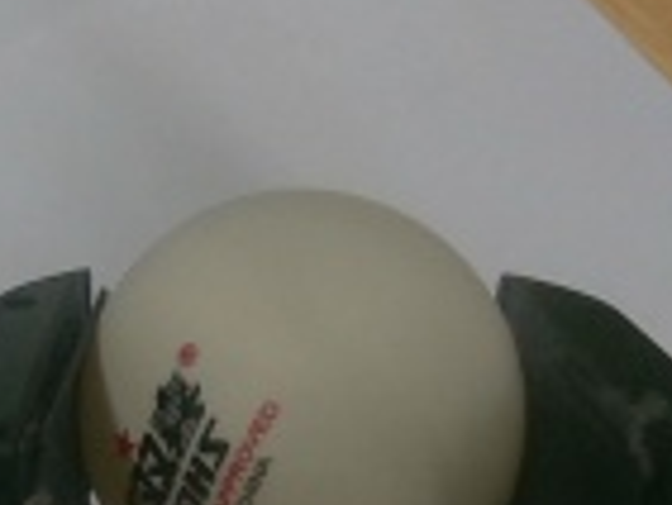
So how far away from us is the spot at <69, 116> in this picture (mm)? 318
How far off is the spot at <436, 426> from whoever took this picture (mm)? 84
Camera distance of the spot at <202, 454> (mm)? 80
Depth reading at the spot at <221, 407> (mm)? 80
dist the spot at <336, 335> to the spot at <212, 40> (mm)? 276
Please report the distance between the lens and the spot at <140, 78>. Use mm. 331
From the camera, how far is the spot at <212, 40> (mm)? 345
